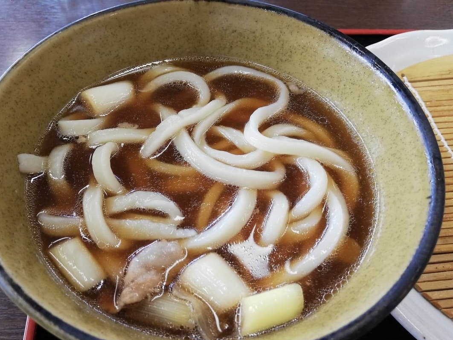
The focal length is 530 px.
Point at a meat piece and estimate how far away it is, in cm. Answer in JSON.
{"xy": [149, 271], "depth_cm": 15.8}
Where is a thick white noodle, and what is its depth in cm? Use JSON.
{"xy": [271, 111], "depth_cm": 20.0}
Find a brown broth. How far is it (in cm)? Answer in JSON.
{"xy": [203, 183], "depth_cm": 18.0}
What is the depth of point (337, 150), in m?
0.191
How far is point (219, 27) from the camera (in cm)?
20.7
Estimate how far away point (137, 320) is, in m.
0.150
